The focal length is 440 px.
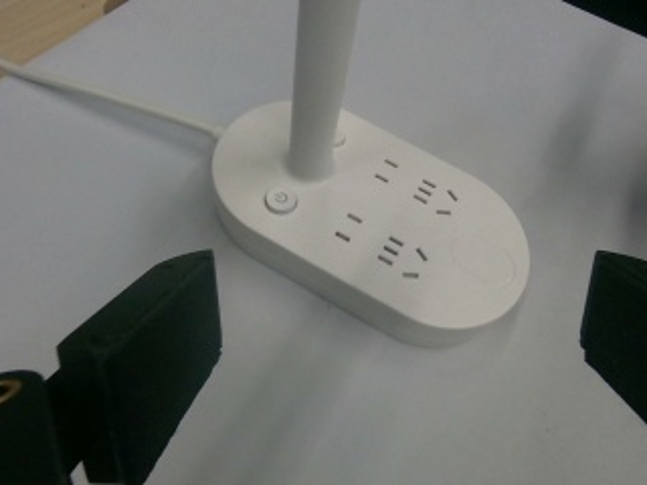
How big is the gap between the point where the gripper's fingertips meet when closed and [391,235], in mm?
111

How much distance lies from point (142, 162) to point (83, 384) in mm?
225

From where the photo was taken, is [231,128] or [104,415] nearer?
[104,415]

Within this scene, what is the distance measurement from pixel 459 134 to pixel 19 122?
0.278 meters

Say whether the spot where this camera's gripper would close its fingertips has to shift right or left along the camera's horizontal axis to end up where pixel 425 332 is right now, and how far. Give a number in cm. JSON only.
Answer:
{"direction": "right", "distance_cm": 3.0}

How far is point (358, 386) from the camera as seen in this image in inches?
8.43

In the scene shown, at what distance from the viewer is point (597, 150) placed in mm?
314

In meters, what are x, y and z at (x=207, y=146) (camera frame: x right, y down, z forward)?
(-0.071, -0.059, 0.277)

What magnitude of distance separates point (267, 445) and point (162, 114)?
0.635 feet

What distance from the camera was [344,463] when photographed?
0.197 metres

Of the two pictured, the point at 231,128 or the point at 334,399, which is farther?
the point at 231,128

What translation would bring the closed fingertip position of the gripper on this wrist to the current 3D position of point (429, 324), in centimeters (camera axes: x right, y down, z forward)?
(3.0, 3.0, 8.8)

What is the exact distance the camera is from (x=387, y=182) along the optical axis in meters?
0.238

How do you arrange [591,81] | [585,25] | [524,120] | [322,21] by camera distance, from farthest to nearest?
1. [585,25]
2. [591,81]
3. [524,120]
4. [322,21]

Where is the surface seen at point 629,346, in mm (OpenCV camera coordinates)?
(58, 20, 78)

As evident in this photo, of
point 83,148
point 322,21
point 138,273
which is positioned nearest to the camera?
point 322,21

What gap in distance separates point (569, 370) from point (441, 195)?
4.66 inches

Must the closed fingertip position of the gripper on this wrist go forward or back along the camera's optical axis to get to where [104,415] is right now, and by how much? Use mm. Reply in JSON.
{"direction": "back", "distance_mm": 48}

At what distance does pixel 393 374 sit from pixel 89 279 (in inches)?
6.27

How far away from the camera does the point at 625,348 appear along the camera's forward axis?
0.260 feet

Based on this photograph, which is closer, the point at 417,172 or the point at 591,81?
the point at 417,172

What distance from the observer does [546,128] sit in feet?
1.046

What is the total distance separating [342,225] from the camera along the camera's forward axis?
222mm

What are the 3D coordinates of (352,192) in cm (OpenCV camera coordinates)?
(1.6, -2.6, 23.3)

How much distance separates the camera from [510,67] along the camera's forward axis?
349mm

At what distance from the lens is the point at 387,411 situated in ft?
0.688

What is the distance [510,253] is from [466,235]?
25mm
